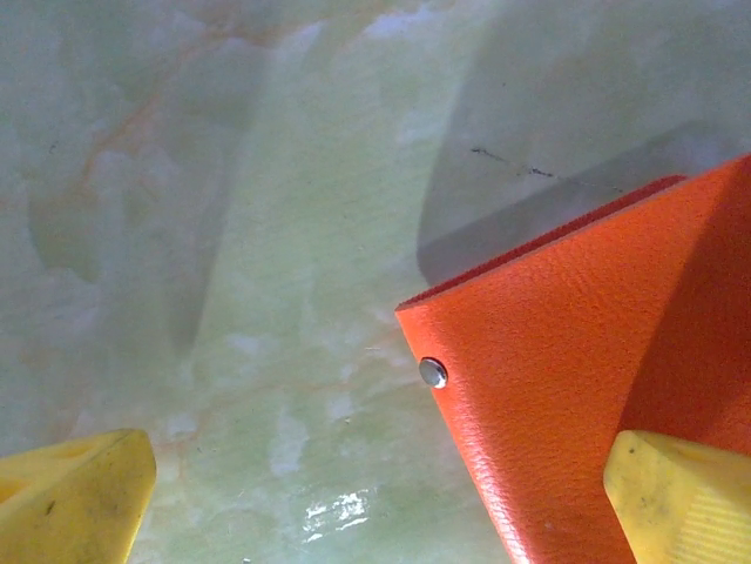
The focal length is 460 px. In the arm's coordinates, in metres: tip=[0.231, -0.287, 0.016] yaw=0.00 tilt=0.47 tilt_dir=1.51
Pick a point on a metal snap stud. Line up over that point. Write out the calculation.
Metal snap stud: at (433, 373)
Where the gripper would land: (380, 416)
Offset right in the image ≈ 0.010 m
Offset up in the image ≈ 0.012 m
Image right, in the arm's axes = (cos(yaw), sin(yaw)) = (cos(0.00), sin(0.00)) = (1.000, 0.000)
Image up, in the arm's axes = (-sin(yaw), cos(yaw)) = (0.000, 1.000)
Move = offset right · image right + offset up · image up = 0.010 · (1.000, 0.000) + 0.012 · (0.000, 1.000) = (0.010, 0.012) m
New position = tip + move = (0.231, -0.287) + (0.010, 0.012) = (0.241, -0.275) m
Distance to move = √(0.010² + 0.012²) = 0.016 m
Lined up before moving (within 0.02 m)? 0.016 < 0.02, so yes
